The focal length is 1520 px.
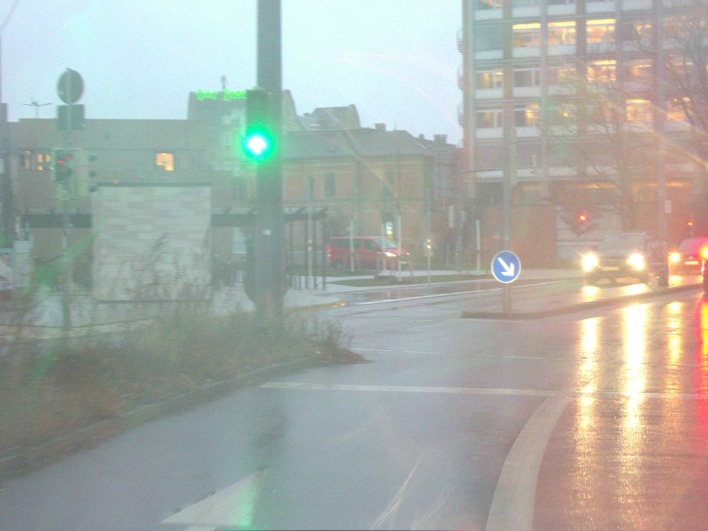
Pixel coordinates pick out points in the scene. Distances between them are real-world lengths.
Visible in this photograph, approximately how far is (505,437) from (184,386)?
15.4m

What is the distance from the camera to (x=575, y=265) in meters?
28.2

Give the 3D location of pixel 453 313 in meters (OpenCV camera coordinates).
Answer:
(1.86, 0.90, 28.42)

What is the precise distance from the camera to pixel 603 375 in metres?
28.0

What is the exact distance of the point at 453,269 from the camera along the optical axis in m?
28.4

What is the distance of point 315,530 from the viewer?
791cm

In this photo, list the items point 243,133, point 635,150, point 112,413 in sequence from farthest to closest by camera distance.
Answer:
point 635,150
point 243,133
point 112,413

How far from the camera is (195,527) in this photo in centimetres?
800

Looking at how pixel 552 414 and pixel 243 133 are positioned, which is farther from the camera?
pixel 552 414

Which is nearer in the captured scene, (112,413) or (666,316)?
(112,413)

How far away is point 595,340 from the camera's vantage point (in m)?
28.1

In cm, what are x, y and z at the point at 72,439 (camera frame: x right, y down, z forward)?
(-196, 120, 1056)

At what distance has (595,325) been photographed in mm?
28069

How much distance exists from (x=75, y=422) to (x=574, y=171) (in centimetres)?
1874

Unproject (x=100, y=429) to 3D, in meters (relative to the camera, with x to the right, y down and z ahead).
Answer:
(-1.86, 1.19, 11.10)

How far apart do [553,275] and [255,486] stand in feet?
63.9

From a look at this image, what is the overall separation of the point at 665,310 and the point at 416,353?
4.66m

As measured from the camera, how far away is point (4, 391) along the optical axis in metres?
10.3

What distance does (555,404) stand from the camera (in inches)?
1110

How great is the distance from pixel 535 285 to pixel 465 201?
202 centimetres

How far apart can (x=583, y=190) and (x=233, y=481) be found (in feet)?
63.8

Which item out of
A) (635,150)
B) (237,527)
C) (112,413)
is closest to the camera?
(237,527)

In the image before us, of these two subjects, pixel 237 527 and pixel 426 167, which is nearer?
pixel 237 527
